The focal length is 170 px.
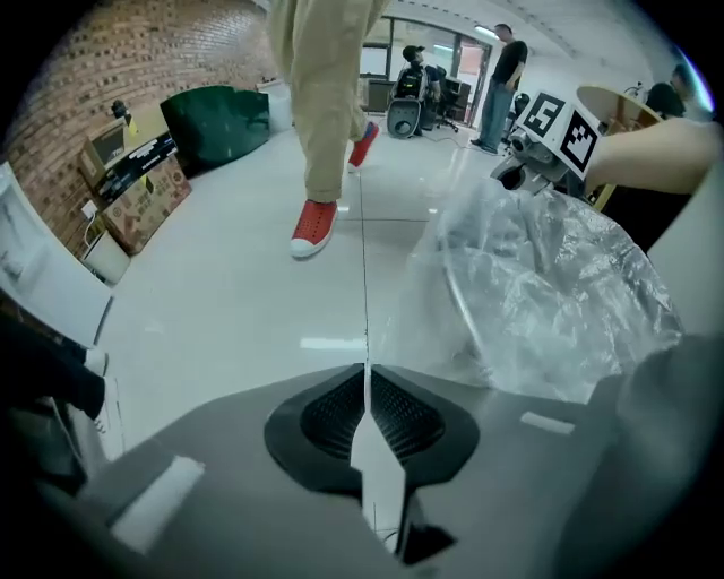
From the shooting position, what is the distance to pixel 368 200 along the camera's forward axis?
2.144ft

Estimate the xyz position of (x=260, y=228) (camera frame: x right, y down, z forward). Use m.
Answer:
(-0.375, -0.198, 0.547)

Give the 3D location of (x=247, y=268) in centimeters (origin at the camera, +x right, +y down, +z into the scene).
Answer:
(-35.0, -4.5, 45.0)

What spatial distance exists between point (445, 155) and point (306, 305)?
159.2 centimetres

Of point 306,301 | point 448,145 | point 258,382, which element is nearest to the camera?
point 258,382

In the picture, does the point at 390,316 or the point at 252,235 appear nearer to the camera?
the point at 390,316

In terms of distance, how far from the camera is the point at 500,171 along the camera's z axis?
18.3 cm

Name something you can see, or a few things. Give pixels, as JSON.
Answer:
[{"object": "bag", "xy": [542, 294]}]

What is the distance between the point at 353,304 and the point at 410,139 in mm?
1857

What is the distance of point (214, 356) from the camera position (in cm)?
30.8

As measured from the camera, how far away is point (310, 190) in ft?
1.527

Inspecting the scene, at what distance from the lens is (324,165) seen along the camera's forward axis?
16.30 inches

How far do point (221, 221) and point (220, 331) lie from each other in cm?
52.7

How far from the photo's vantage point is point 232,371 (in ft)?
0.975

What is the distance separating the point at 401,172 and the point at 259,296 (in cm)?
91.9

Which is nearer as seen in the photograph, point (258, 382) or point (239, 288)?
point (258, 382)

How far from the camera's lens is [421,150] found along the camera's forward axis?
1154 millimetres

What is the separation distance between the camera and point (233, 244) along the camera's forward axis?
1.656ft
